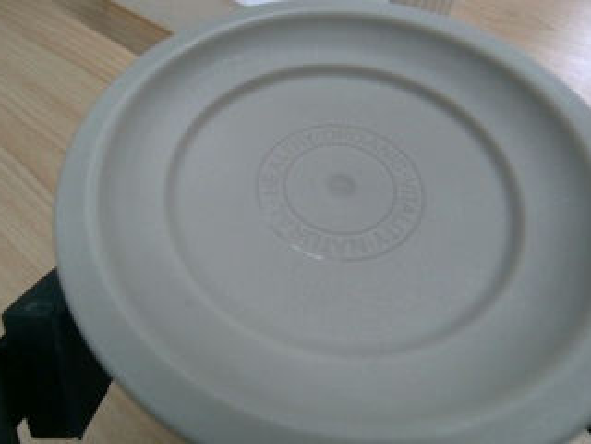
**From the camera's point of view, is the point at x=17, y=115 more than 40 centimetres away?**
No

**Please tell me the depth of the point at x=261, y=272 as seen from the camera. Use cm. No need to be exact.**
7

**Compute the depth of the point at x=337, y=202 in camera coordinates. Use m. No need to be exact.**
0.08

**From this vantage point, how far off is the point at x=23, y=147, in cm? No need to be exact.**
20

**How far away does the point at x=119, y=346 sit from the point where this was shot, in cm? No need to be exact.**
6

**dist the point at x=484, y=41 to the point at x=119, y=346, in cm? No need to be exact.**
10

